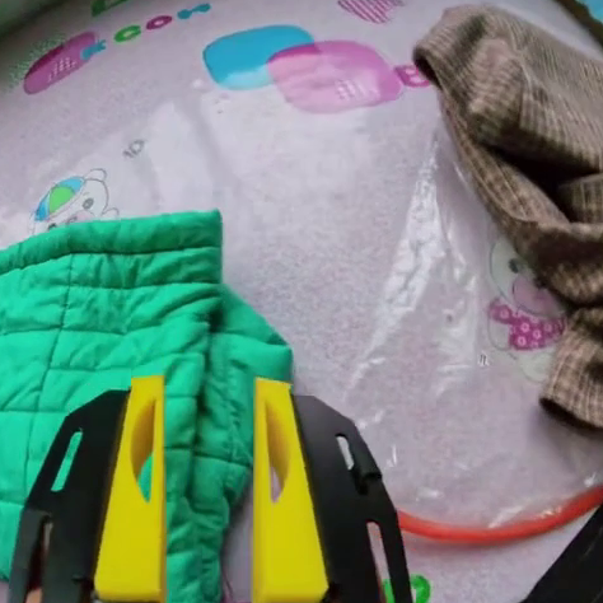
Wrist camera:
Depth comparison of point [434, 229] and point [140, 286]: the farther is point [434, 229].
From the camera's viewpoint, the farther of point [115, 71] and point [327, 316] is point [115, 71].
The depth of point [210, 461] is 166 mm.
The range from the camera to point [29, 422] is 146 mm.
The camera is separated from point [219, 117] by 287 mm.
